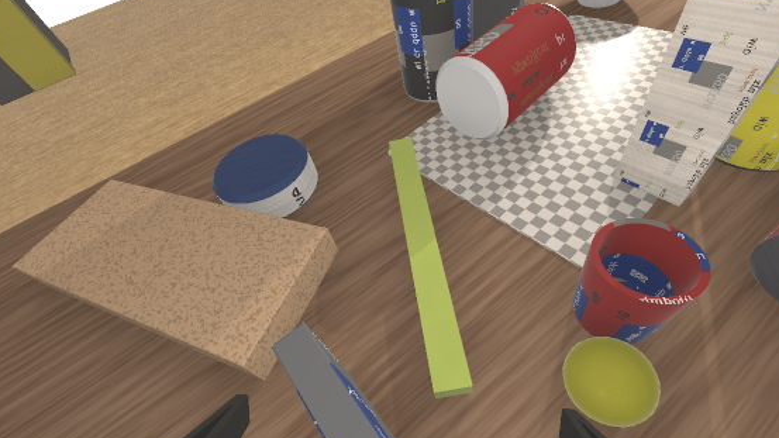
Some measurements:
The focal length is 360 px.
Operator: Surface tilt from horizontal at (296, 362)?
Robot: 0°
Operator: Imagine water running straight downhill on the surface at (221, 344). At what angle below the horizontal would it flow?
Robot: 0°
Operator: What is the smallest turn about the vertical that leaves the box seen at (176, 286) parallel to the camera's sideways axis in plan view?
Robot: 22°
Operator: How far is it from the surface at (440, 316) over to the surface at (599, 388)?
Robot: 86 mm
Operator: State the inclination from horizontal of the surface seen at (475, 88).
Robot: 90°
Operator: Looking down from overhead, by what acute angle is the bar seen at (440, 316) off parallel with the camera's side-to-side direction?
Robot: 84°
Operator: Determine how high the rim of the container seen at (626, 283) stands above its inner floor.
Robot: 49 mm
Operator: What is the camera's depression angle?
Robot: 49°
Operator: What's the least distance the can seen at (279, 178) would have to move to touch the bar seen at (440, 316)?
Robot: 70 mm
